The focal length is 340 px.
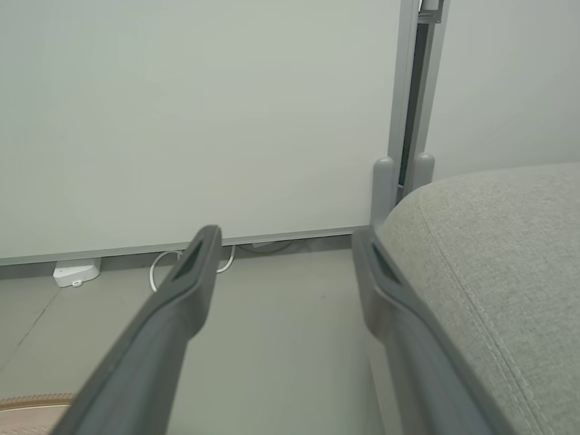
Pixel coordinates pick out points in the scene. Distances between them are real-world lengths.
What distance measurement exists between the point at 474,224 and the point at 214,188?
0.494m

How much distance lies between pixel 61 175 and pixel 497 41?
81.5 centimetres

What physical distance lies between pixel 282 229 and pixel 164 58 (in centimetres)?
39.2

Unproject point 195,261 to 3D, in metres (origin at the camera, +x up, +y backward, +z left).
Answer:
(-0.012, -0.091, 0.026)

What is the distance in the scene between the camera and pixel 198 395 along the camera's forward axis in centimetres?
53.3

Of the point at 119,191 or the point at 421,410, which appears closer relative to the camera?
the point at 421,410

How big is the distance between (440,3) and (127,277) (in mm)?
820

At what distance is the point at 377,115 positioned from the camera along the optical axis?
0.599 metres

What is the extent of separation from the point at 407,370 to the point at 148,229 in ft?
2.388

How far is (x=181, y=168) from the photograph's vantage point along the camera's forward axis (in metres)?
0.639

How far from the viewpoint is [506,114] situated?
604 millimetres

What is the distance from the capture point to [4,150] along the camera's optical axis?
60.1 centimetres

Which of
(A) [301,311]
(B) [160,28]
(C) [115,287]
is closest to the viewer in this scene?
(B) [160,28]

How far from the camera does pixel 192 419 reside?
0.503 metres

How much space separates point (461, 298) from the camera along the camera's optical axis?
24.1 cm

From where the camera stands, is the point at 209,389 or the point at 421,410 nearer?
the point at 421,410

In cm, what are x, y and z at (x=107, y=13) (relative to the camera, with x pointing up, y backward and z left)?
(30.7, -49.0, 27.4)

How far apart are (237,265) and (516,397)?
64.9 centimetres

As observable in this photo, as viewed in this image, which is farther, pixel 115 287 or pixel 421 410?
pixel 115 287

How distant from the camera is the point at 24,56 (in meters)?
0.515

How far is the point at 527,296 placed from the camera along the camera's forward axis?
0.215 m

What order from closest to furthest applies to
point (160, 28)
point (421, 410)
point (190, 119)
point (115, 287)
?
point (421, 410) < point (160, 28) < point (190, 119) < point (115, 287)

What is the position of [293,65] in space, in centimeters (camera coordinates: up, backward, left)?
(25.0, -54.5, -0.5)
